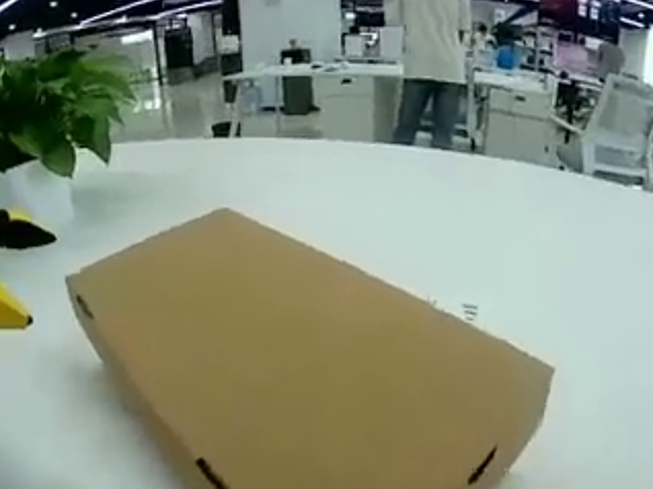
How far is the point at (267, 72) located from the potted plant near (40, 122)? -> Roughly 310.5 centimetres
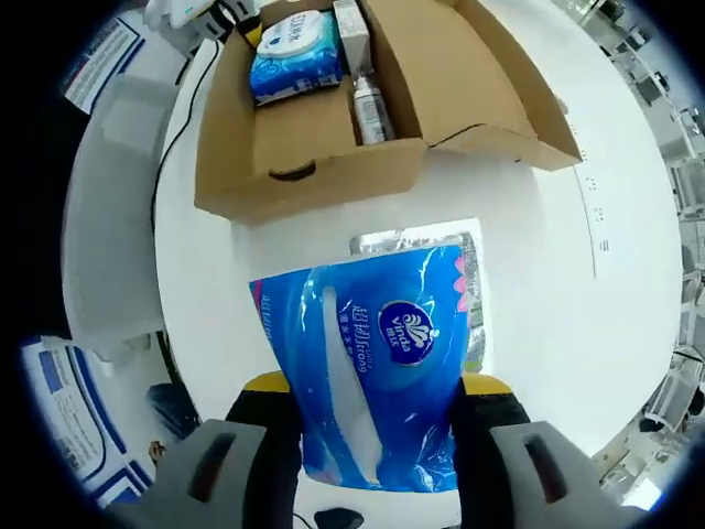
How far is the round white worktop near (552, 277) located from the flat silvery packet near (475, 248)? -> Roughly 10.3 centimetres
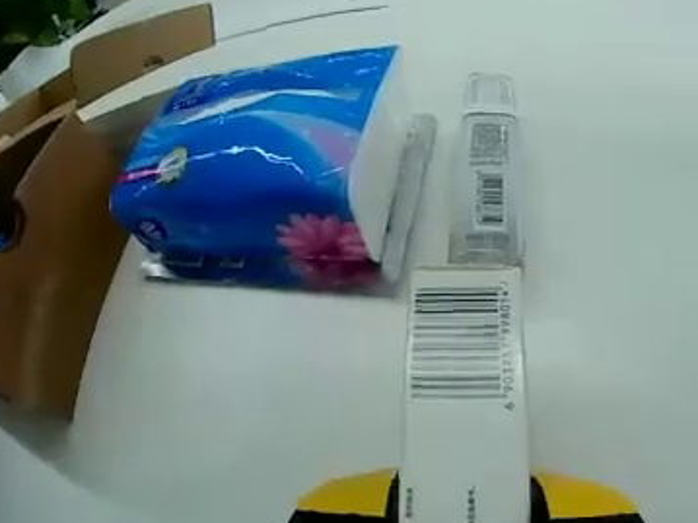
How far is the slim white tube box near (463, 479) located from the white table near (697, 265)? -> Roughly 15.1 centimetres
